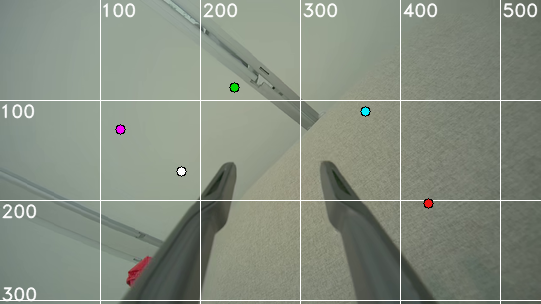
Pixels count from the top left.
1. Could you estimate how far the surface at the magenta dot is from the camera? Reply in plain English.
76.5 cm or so.
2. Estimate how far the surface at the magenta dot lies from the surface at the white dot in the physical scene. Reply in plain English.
Approximately 26.9 cm.
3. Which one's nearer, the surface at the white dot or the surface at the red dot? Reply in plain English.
Looks like the surface at the red dot.
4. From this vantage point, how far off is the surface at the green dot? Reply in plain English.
Around 68.8 cm.
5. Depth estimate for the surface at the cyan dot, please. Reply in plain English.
Roughly 31.6 cm.
